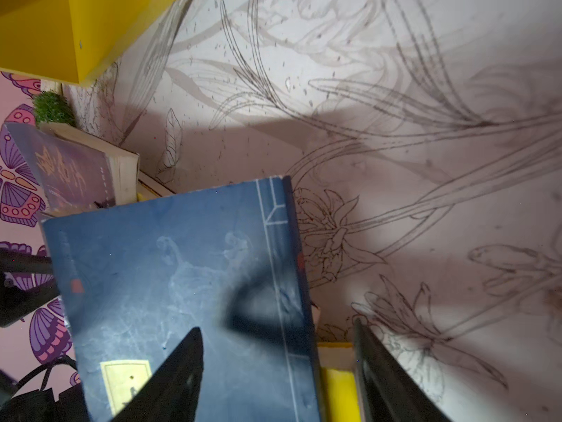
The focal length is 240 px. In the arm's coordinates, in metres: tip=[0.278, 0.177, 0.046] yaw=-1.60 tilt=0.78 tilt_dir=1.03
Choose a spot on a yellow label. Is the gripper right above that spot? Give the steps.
Yellow label: at (127, 375)
Where the gripper would land: (274, 341)
Gap right in the picture: about -0.075 m
Gap up in the picture: about -0.035 m
Picture right, in the arm's axes = (cos(yaw), sin(yaw)) = (cos(-1.60), sin(-1.60)) = (-0.029, -1.000)
Picture up, in the arm's axes = (-sin(yaw), cos(yaw)) = (1.000, -0.029)
Move = gap right * picture right + gap up * picture up = -0.075 * (-0.029, -1.000) + (-0.035) * (1.000, -0.029) = (-0.033, 0.076) m
New position = tip + move = (0.278, 0.177) + (-0.033, 0.076) = (0.245, 0.253) m
Distance to move = sqrt((-0.033)^2 + 0.076^2) = 0.083 m
Lined up (within 0.02 m)? 0.083 >= 0.02, so no
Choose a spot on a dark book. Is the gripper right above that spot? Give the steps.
Dark book: at (165, 266)
Where the gripper would land: (274, 341)
Gap right in the picture: about -0.048 m
Gap up in the picture: about 0.024 m
Picture right, in the arm's axes = (cos(yaw), sin(yaw)) = (cos(-1.60), sin(-1.60)) = (-0.029, -1.000)
Picture up, in the arm's axes = (-sin(yaw), cos(yaw)) = (1.000, -0.029)
Move = gap right * picture right + gap up * picture up = -0.048 * (-0.029, -1.000) + 0.024 * (1.000, -0.029) = (0.025, 0.047) m
New position = tip + move = (0.278, 0.177) + (0.025, 0.047) = (0.303, 0.224) m
Distance to move = sqrt(0.025^2 + 0.047^2) = 0.053 m
Lined up (within 0.02 m)? 0.053 >= 0.02, so no
